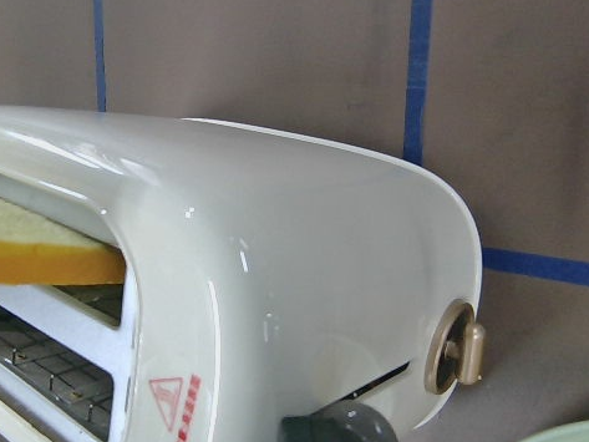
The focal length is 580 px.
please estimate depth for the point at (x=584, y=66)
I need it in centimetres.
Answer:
23.9 cm
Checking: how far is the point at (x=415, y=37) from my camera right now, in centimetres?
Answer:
27.8 cm
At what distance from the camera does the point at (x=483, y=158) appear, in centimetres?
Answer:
26.6 cm
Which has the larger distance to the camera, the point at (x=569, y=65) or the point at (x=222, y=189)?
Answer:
the point at (x=569, y=65)
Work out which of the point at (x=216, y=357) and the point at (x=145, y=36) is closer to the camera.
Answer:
the point at (x=216, y=357)
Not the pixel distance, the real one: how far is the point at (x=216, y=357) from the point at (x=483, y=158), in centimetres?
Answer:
17.1 cm
